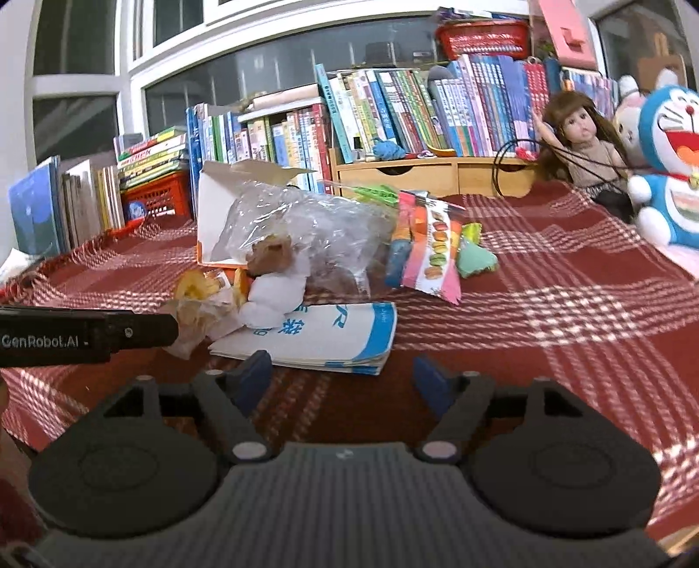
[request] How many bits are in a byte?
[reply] Eight bits
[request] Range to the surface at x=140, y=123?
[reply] Approx. 87.9 cm.
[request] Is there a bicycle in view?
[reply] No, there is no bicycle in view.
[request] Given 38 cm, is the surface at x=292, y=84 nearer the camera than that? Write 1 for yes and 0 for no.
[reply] 0
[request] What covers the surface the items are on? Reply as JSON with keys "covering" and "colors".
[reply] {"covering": "patterned cloth", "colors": ["dark red", "white"]}
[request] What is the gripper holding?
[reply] The gripper isn't holding anything.
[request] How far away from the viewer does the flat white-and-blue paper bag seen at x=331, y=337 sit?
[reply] Approx. 19.5 cm.
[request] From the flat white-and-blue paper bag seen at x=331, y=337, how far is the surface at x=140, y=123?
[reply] Approx. 114.0 cm.
